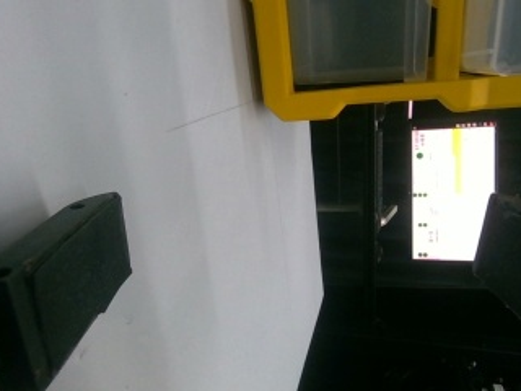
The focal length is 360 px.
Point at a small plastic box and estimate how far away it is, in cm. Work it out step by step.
Position in the image: (359, 38)
Endpoints: (292, 42), (427, 42)
Size in the image = 427 - 292 = 135 px
Real size: about 7.7 cm
Distance = focal length * real size / size in the image = 360 * 7.7 / 135 = 20.5 cm
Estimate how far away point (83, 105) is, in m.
0.101
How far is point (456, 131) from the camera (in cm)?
156.7
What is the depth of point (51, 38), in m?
0.091
